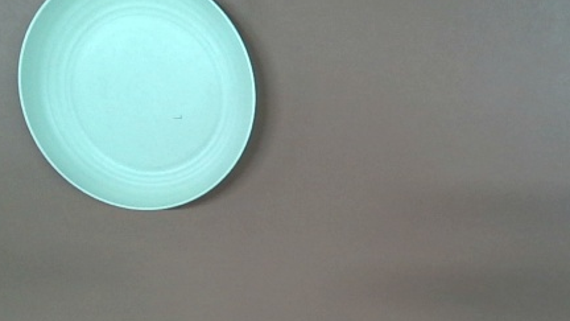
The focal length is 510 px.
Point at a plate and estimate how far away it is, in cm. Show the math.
Pixel: (136, 81)
Opposite edges: (56, 168), (216, 7)
Size in the image = sqrt((216 - 56)^2 + (168 - 7)^2) = 227 px
True size ≈ 22.3 cm
Distance from the camera = focal length * true size / size in the image = 510 * 22.3 / 227 = 50.1 cm
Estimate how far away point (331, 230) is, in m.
0.53
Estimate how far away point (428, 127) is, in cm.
49.8
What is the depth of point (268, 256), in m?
0.54
